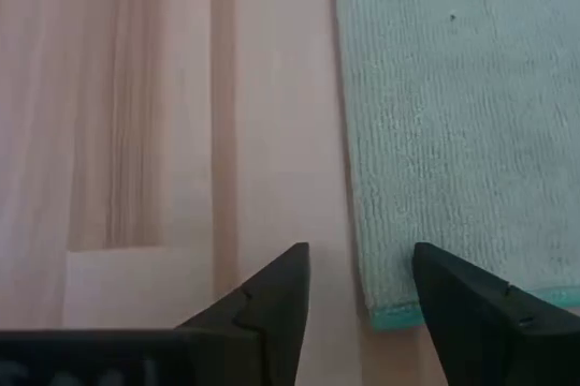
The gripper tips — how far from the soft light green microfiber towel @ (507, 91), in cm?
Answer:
8.4
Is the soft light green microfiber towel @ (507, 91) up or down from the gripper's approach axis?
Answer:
up
